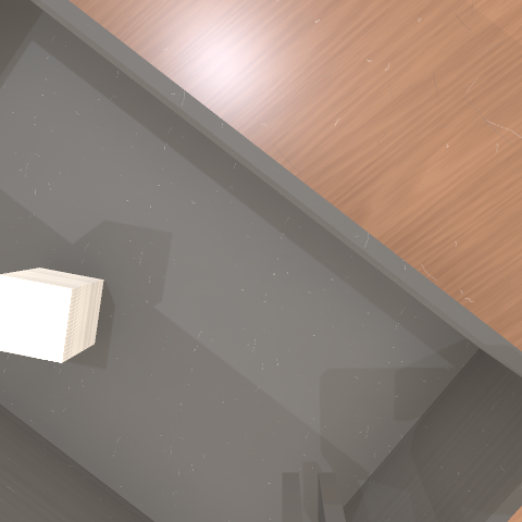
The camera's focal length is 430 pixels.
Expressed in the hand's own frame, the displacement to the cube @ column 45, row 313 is 10.6 centimeters left, 7.0 centimeters up and 1.3 centimeters forward.
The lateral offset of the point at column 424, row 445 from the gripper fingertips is 5.1 centimeters right.
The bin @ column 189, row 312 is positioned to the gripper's left.
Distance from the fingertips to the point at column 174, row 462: 7.6 centimeters.
